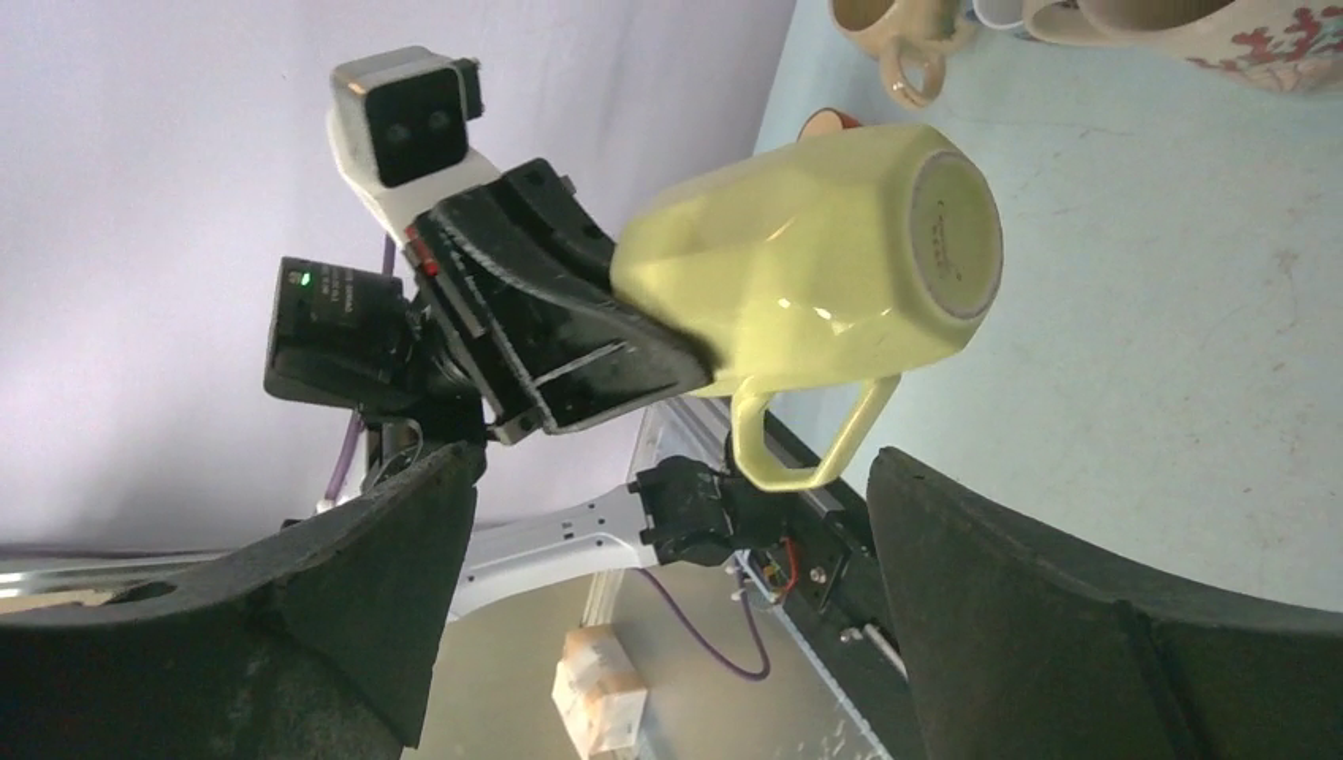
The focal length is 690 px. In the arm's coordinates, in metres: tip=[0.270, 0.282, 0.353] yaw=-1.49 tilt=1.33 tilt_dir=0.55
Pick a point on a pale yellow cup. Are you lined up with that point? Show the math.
Pale yellow cup: pixel (813, 257)
Where the gripper would land if lowered straight down: (1334, 471)
Gap right in the picture ≈ -0.006 m
Gap up in the picture ≈ 0.055 m
Picture right, in the arm's axes = (cos(yaw), sin(yaw)) = (cos(-1.49), sin(-1.49)) = (0.081, -0.997)
Picture up, in the arm's axes = (-sin(yaw), cos(yaw)) = (0.997, 0.081)
Move = gap right · picture right + gap up · picture up = -0.006 · (0.081, -0.997) + 0.055 · (0.997, 0.081) = (0.054, 0.010) m
Target = tip + move = (0.270, 0.282) + (0.054, 0.010) = (0.324, 0.292) m
Distance to move = √(0.054² + 0.010²) = 0.055 m
Lined up (within 0.02 m)? 0.055 ≥ 0.02, so no
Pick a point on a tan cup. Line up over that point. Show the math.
Tan cup: pixel (906, 32)
Where the gripper would land if lowered straight down: (1334, 471)
Gap right in the picture ≈ -0.160 m
Gap up in the picture ≈ 0.297 m
Picture right, in the arm's axes = (cos(yaw), sin(yaw)) = (cos(-1.49), sin(-1.49)) = (0.081, -0.997)
Picture up, in the arm's axes = (-sin(yaw), cos(yaw)) = (0.997, 0.081)
Move = gap right · picture right + gap up · picture up = -0.160 · (0.081, -0.997) + 0.297 · (0.997, 0.081) = (0.283, 0.184) m
Target = tip + move = (0.270, 0.282) + (0.283, 0.184) = (0.553, 0.466) m
Distance to move = √(0.283² + 0.184²) = 0.338 m
Lined up to begin with (within 0.02 m)? 0.338 ≥ 0.02, so no
